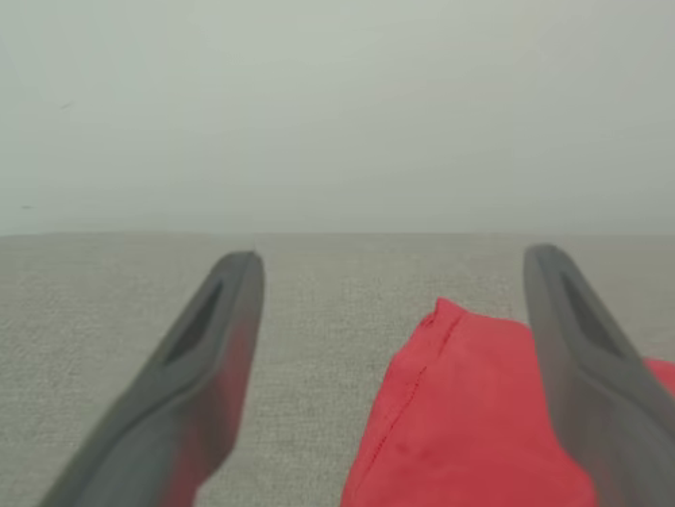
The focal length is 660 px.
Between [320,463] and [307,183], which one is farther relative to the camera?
[307,183]

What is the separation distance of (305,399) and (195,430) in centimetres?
24.5

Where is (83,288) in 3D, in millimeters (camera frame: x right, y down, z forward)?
(-154, 21, 426)

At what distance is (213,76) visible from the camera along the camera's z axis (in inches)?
24.60

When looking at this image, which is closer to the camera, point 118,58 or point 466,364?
point 466,364

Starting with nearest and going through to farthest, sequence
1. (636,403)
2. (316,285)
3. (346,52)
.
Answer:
(636,403)
(316,285)
(346,52)

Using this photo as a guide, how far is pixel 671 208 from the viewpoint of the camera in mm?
660

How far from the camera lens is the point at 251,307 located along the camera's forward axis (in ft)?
0.329

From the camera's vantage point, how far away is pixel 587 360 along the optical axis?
0.253 feet

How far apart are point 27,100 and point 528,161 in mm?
482

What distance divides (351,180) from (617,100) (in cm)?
27.4

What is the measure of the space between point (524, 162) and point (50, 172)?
0.468 meters

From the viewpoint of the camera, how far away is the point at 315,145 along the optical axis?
650 millimetres

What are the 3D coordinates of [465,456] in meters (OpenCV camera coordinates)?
(0.052, 0.083, 0.270)

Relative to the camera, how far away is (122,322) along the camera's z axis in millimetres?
387

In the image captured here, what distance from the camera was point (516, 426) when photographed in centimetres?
28.5

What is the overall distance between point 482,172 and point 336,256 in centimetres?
25.5

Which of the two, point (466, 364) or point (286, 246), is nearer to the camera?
point (466, 364)

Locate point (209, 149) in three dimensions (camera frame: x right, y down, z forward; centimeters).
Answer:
(-12.3, -10.1, 65.9)

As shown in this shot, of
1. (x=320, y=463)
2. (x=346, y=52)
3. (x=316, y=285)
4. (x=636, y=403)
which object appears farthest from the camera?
(x=346, y=52)

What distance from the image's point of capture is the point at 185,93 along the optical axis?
63.4cm

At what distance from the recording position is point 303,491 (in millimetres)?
274

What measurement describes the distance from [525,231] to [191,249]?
0.360 meters
